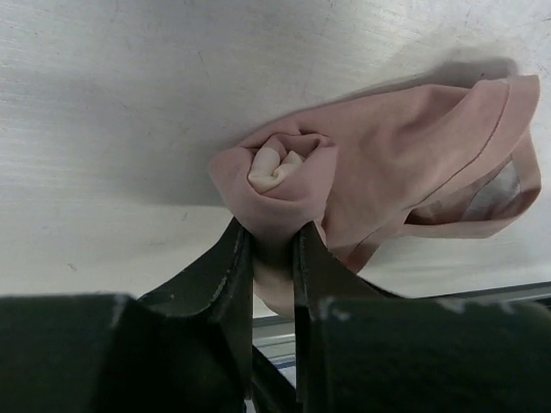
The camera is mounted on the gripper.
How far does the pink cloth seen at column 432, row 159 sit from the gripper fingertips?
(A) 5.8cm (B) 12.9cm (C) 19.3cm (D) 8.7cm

(A) 5.8cm

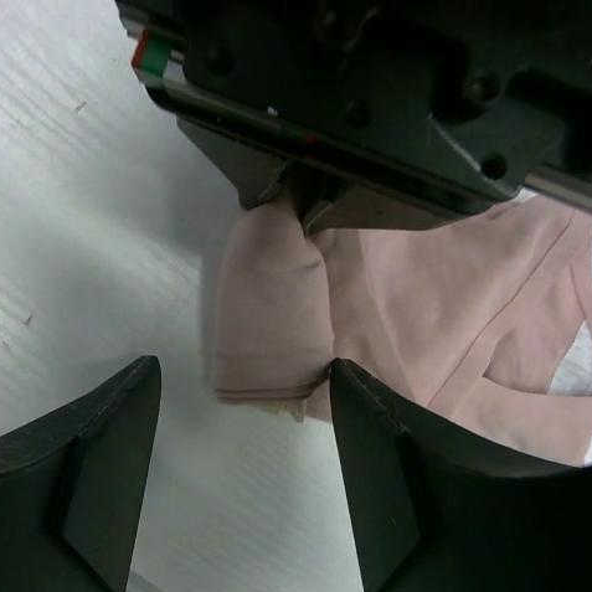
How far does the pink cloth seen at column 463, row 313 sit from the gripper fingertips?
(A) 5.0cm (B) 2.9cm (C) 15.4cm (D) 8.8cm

(D) 8.8cm

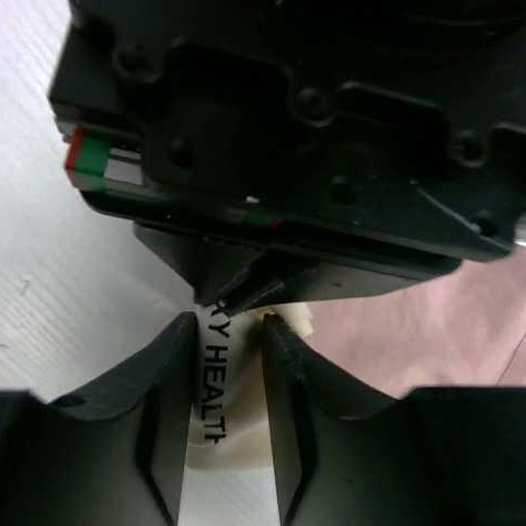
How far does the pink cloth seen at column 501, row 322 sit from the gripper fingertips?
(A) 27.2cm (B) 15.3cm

(B) 15.3cm

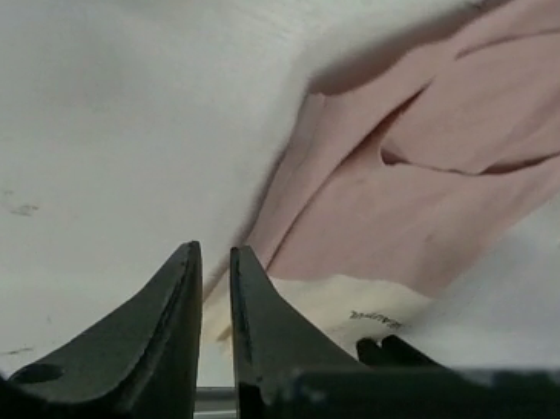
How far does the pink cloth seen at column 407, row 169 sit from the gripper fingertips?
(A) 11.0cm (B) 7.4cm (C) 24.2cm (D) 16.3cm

(D) 16.3cm

